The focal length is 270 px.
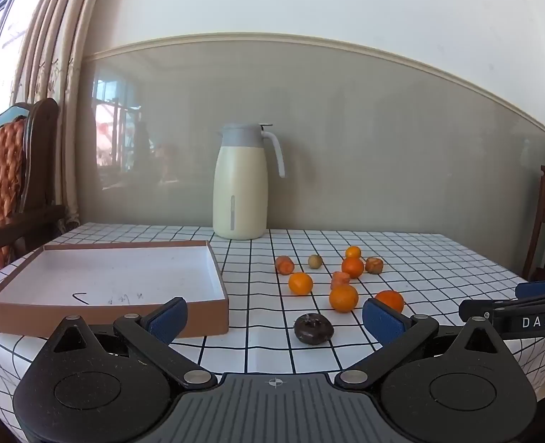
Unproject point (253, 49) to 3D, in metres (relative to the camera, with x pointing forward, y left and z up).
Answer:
(0.645, 0.055, 0.488)

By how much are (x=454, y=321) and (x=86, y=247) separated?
604 mm

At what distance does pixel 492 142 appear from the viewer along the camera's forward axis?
0.73m

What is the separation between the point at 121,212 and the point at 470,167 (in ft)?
3.85

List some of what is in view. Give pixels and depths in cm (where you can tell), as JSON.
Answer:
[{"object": "small greenish fruit", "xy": [315, 261], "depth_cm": 47.3}, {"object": "shallow brown box", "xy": [108, 275], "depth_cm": 38.3}, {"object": "wooden chair", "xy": [19, 189]}, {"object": "cream jug", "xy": [240, 184], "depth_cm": 58.9}, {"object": "dark shrivelled fruit", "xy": [314, 328], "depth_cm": 26.8}]

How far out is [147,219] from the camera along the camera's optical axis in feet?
2.40

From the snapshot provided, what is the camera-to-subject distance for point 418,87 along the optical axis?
68.3cm

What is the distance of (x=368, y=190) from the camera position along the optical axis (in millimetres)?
748

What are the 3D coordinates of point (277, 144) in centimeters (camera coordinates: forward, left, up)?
(59.5, -1.1, 17.6)

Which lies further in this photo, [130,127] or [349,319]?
[130,127]

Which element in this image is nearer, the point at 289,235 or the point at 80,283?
the point at 80,283

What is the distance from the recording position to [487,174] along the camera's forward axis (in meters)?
0.76

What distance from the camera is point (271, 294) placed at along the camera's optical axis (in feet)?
1.25

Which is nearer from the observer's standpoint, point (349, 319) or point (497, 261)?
point (349, 319)

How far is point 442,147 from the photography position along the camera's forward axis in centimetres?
72.8

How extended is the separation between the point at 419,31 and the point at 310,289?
92.5 centimetres

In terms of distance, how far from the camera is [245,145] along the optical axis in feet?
1.91

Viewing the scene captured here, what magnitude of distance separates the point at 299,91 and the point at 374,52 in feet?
0.93
